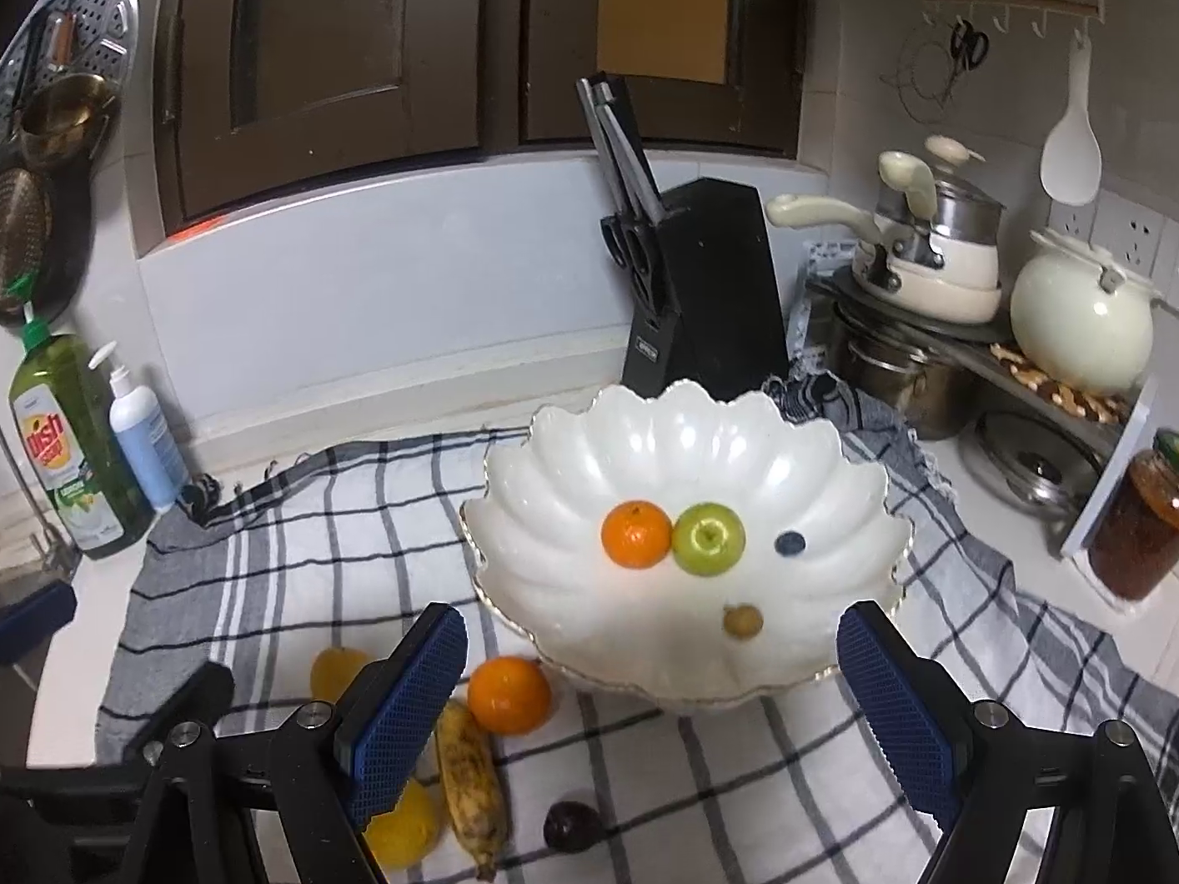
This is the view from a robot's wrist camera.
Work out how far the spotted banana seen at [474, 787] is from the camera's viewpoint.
20.5cm.
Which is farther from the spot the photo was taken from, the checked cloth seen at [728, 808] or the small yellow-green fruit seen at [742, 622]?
The small yellow-green fruit.
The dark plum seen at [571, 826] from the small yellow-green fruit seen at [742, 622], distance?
16.3cm.
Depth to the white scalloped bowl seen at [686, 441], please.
43.0cm.
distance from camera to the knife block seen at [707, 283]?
43.6cm.
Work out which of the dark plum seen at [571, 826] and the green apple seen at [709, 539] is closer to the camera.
The dark plum.
